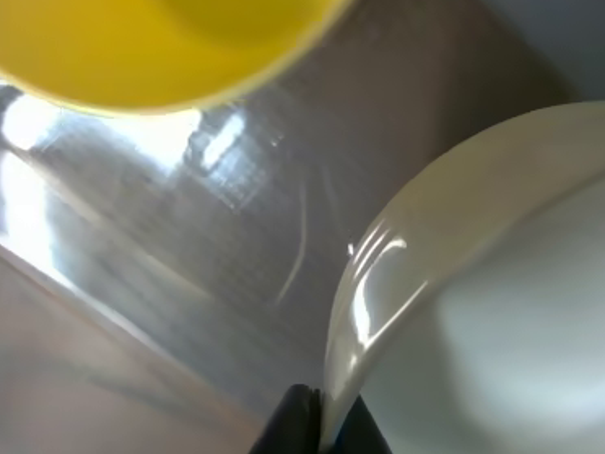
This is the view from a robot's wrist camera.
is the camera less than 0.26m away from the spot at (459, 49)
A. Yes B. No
A.
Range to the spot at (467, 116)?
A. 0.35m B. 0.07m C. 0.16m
C.
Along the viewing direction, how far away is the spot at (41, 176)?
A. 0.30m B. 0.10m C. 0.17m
C.
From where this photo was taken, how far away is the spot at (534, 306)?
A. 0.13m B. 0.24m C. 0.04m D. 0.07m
A.
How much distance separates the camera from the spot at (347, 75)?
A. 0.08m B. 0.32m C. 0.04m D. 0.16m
D.
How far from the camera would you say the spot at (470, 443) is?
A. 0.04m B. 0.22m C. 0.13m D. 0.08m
C.
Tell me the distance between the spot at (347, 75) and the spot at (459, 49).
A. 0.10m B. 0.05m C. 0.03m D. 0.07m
C.
